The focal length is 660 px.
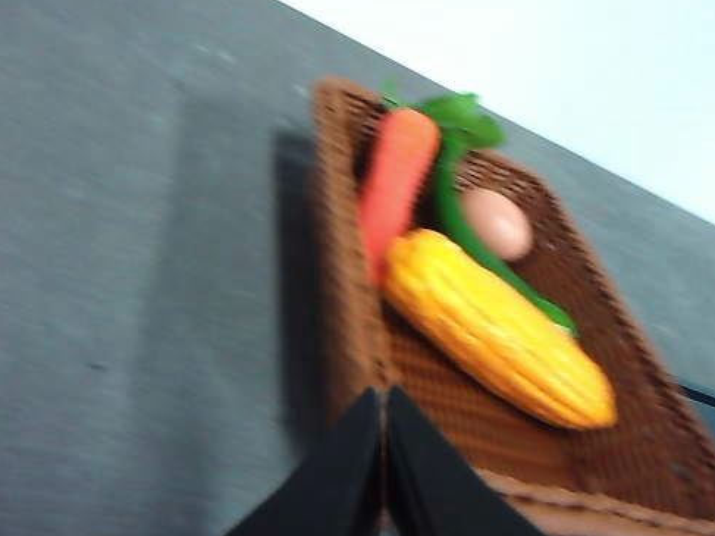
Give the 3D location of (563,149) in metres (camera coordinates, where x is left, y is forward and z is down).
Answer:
(-0.265, 0.847, -0.154)

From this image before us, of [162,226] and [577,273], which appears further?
[577,273]

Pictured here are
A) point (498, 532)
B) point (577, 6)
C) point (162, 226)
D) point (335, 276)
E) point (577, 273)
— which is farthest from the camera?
point (577, 6)

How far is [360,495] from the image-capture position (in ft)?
0.292

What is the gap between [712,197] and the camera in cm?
94.4

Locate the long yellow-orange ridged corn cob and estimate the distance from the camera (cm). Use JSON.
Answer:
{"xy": [498, 326], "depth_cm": 31.3}

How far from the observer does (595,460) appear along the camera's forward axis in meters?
0.335

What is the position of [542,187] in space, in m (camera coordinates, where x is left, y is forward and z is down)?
(-0.133, 0.472, -0.058)

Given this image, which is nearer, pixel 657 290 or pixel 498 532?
pixel 498 532

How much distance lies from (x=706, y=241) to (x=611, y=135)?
190 mm

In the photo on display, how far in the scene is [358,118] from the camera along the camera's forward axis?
42.1 cm

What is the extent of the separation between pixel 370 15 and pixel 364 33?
21 mm

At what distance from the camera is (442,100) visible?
1.389 feet

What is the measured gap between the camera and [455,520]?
0.256 feet

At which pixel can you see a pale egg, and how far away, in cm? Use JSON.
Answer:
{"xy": [498, 222], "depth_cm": 43.1}

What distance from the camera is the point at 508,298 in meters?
0.325

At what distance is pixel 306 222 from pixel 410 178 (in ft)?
0.221

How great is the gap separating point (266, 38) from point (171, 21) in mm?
101

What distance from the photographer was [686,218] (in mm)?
913
